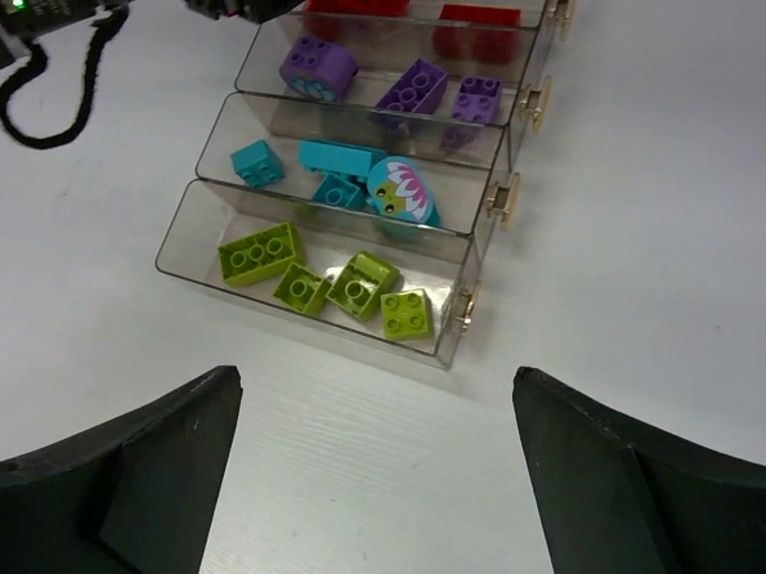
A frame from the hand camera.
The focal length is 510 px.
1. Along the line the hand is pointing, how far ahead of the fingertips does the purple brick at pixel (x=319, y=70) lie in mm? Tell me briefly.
Estimated 331 mm.
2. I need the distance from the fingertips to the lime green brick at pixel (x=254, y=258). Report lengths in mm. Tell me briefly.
Something like 276 mm.
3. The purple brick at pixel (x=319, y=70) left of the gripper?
Yes
